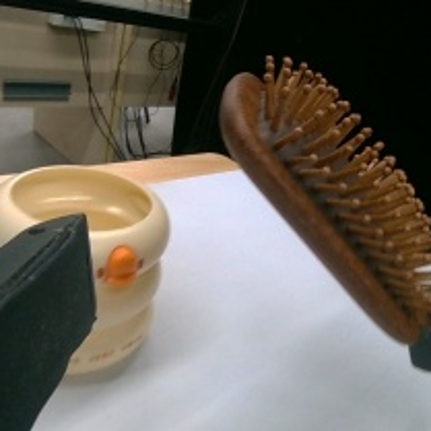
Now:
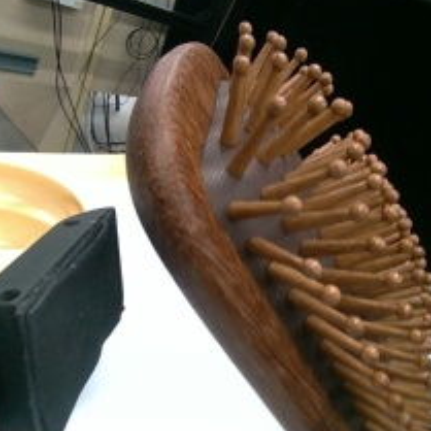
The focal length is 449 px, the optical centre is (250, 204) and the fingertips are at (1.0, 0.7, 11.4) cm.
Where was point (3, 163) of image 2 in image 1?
[78, 168]
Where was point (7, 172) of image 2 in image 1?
[82, 176]
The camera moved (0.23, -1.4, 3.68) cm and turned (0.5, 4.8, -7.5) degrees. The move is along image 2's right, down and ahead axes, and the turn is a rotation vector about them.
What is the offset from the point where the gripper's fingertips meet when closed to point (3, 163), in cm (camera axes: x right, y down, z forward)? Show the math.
In image 1: (78, 168)
Lens distortion: small
Corrected for the turn = (78, 168) rotated by (-0.5, -4.8, 7.5) degrees = (40, 145)
Disparity in x = 40 − 3 = 37 px
Pixels from centre = 40 − 250 = -210 px
Depth = (focal length × move right − pixels from centre × move ahead) ÷ disparity = (449 × 0.23 − (-210) × 3.68) ÷ 37 = (103.27 − (-772.8)) ÷ 37 = 876.07 ÷ 37 = 23.7 cm
Right of the camera ≈ -13.2 cm
Down from the camera ≈ -2.1 cm
From the fingertips = (right, down, depth) − fingertips = (-13.2, -2.1, 23.7) − (1.0, 0.7, 11.4) = (-14.2, -2.8, 12.3) cm
Would the fingertips close on that exact spot? no
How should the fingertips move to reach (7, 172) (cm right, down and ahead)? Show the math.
In image 1: (82, 176)
Lens distortion: small
Corrected for the turn = (82, 176) rotated by (-0.5, -4.8, 7.5) degrees = (43, 154)
Disparity in x = 43 − 7 = 36 px
Pixels from centre = 43 − 250 = -207 px
Depth = (focal length × move right − pixels from centre × move ahead) ÷ disparity = (449 × 0.23 − (-207) × 3.68) ÷ 36 = (103.27 − (-761.76)) ÷ 36 = 865.03 ÷ 36 = 24.0 cm
Right of the camera = (x − centre x) × depth ÷ focal length = (7 − 250) × 24.0 ÷ 449 = -13.0 cm
Down from the camera = (y − centre y) × depth ÷ focal length = (172 − 204) × 24.0 ÷ 449 = -1.7 cm
From the fingertips = (right, down, depth) − fingertips = (-13.0, -1.7, 24.0) − (1.0, 0.7, 11.4) = (-14.0, -2.4, 12.6) cm
Would the fingertips close on that exact spot? no
